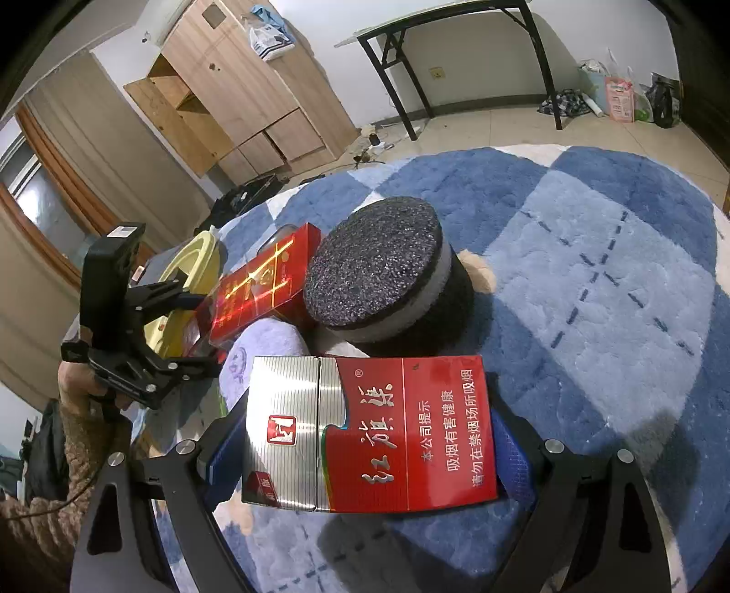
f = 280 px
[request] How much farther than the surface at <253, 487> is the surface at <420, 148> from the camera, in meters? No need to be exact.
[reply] 1.3
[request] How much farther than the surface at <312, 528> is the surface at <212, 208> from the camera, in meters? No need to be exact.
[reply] 2.1
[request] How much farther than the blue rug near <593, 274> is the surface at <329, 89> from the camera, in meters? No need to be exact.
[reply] 1.5
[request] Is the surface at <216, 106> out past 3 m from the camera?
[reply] Nope.
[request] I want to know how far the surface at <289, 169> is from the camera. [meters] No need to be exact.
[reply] 1.9
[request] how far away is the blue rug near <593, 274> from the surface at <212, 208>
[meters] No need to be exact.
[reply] 2.8
